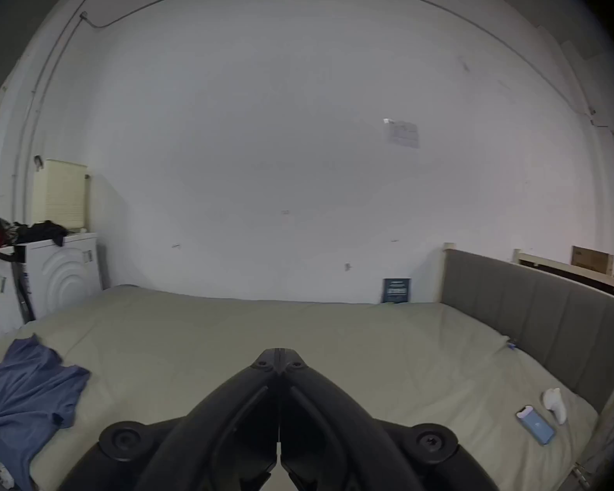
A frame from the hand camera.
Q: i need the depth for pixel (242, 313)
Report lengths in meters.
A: 0.903 meters
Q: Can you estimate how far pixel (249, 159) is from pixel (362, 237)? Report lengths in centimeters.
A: 74.1 centimeters
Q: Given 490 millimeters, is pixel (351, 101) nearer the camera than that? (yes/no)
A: no
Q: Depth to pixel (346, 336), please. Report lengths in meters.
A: 0.756 meters
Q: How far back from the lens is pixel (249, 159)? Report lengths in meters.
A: 1.107 meters
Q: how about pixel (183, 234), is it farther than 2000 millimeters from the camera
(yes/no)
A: no
